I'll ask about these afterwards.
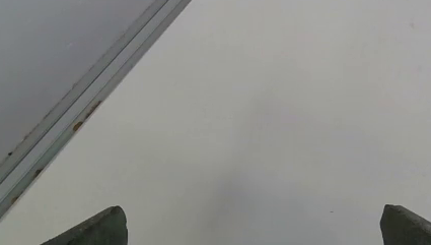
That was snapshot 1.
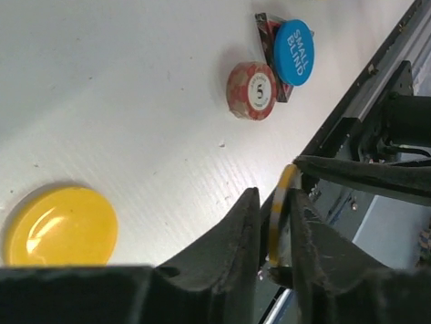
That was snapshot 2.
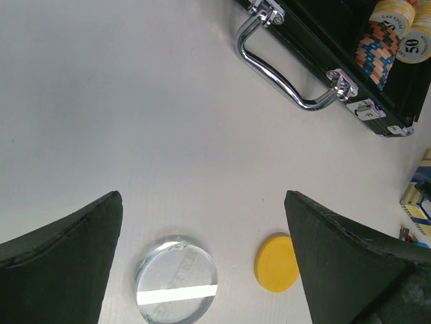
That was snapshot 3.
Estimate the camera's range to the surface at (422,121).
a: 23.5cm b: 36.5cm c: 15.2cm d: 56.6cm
b
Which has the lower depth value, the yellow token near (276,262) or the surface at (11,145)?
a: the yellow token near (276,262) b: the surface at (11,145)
b
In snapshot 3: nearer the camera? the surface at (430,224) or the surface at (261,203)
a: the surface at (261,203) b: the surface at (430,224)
a
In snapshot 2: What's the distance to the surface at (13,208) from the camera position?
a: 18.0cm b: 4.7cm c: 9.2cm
a
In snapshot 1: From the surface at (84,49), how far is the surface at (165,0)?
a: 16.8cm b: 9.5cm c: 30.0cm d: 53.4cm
b
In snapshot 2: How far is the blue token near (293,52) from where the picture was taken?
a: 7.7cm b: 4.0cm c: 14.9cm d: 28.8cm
d
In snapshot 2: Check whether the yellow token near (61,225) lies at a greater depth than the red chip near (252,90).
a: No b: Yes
a
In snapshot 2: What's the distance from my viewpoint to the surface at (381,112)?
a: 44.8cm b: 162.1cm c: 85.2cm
a
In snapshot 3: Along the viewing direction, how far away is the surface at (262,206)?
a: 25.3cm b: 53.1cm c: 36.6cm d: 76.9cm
a
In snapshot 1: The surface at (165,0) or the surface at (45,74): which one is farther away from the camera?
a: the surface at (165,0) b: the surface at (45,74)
a
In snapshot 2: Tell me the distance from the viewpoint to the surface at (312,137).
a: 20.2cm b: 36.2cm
b
